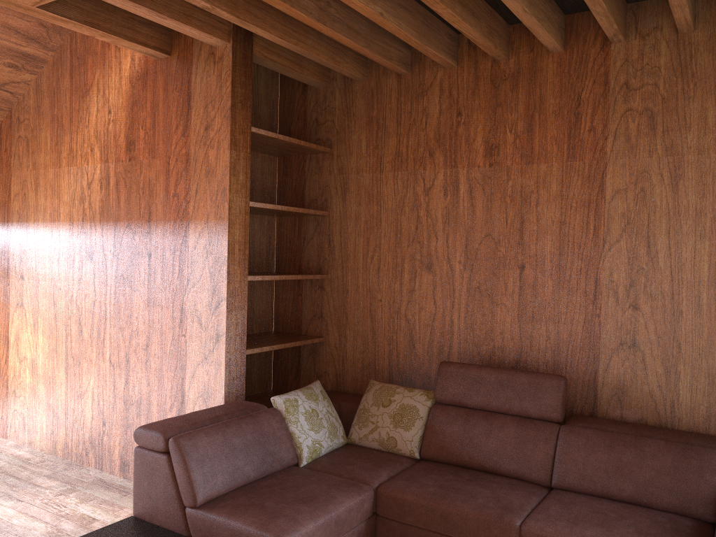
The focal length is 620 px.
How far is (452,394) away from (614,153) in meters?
1.37

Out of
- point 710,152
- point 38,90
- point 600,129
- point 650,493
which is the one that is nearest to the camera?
point 650,493

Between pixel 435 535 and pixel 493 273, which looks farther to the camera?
pixel 493 273

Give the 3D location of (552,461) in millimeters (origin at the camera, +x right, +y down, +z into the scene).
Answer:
(800, 823, 2687)

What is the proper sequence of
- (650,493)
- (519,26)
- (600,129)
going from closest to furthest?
1. (650,493)
2. (600,129)
3. (519,26)

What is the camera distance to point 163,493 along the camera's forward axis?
2438mm

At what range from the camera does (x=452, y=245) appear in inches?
130

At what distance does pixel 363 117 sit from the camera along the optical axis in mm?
3600

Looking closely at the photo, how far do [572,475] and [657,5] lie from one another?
210 centimetres

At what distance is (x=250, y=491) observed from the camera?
8.18 ft

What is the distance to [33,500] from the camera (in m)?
3.12

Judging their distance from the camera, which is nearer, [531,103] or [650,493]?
[650,493]

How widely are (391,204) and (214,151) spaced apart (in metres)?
1.02

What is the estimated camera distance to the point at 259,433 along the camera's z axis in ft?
8.94

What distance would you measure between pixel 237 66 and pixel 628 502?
103 inches

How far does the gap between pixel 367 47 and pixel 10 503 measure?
2.87 metres

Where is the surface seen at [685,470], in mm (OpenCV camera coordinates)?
(1244, 777, 2430)

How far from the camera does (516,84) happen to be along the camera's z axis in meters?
3.12

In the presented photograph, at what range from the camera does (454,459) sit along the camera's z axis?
289 cm

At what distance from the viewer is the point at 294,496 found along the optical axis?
246cm

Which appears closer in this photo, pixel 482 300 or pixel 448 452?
pixel 448 452

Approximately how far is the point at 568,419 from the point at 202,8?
7.91ft

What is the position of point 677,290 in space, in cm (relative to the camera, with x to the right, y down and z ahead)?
(137, 8, 274)
